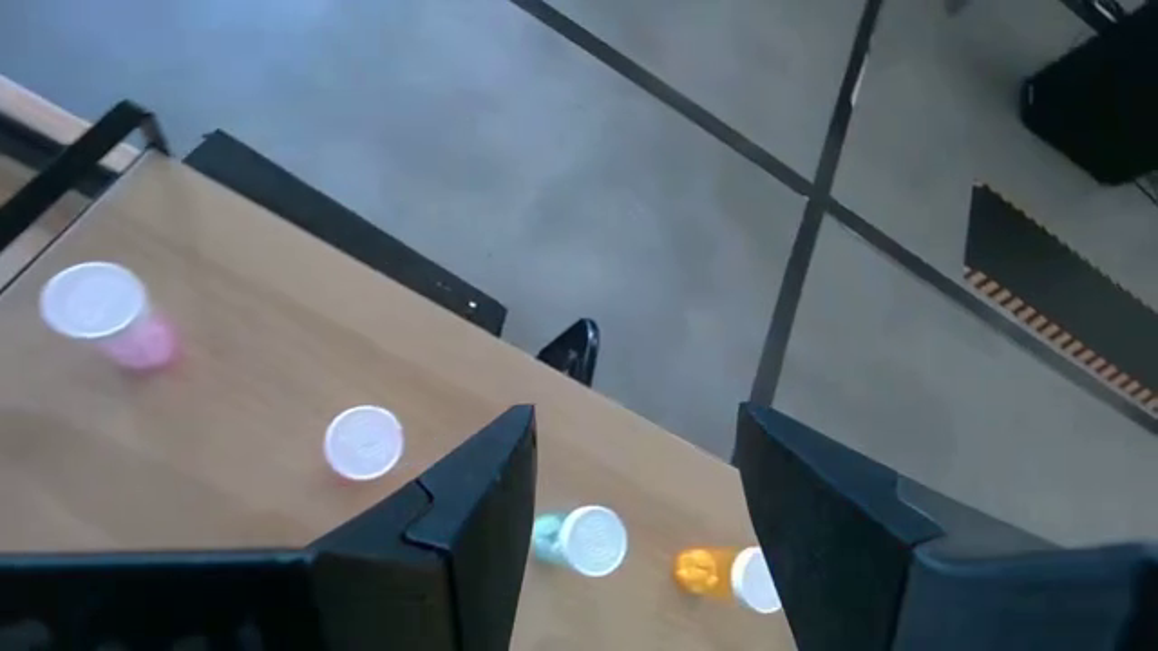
**If I exchange the positions of the pink bottle located at (94,297) and the white cap located at (364,433), which way does the white cap located at (364,433) travel in this photo, left or right?**
left

**Suppose you tipped the photo onto its side so its top edge faced right. Which of the white cap located at (364,433) or the pink bottle located at (94,297) would sit nearer the left edge?**
the white cap

**Suppose the white cap located at (364,433) and the pink bottle located at (94,297) swapped spots. In the image, which side of the white cap located at (364,433) would the pink bottle located at (94,297) then be on: left or right?**
right

**In a coordinate system for this image where y increases upward, would the white cap located at (364,433) get a lower y value than the pink bottle located at (94,297)?**
yes

